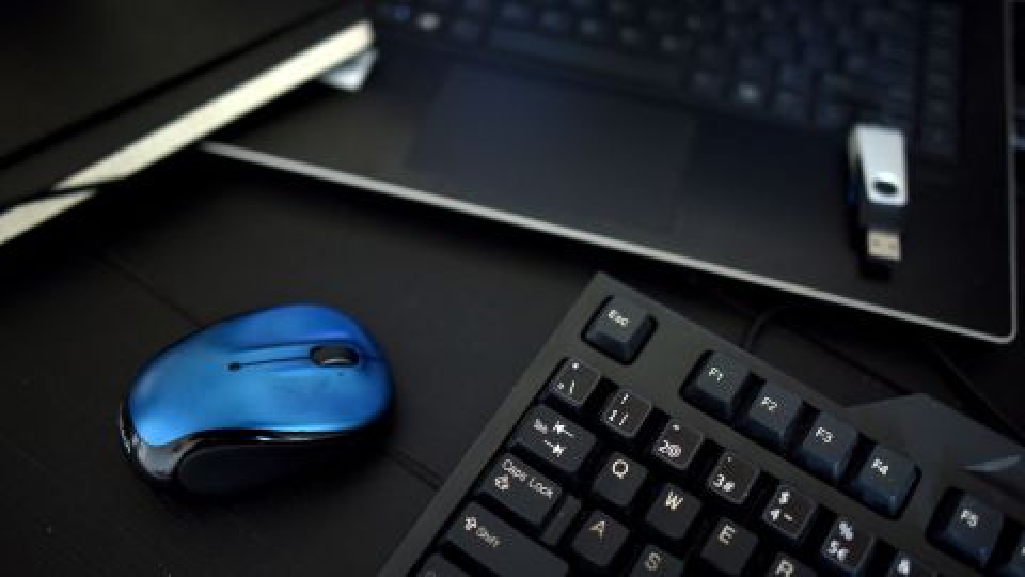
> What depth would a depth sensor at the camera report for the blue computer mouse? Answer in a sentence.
From the lens, the blue computer mouse is about 50.1cm away.
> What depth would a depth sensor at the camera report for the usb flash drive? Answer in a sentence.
From the lens, the usb flash drive is about 57.8cm away.
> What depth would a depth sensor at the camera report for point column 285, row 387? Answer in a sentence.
From the lens, point column 285, row 387 is about 50.7cm away.
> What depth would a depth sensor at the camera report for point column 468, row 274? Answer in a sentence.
From the lens, point column 468, row 274 is about 57.9cm away.
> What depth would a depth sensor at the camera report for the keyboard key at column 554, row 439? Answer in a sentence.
From the lens, the keyboard key at column 554, row 439 is about 48.6cm away.
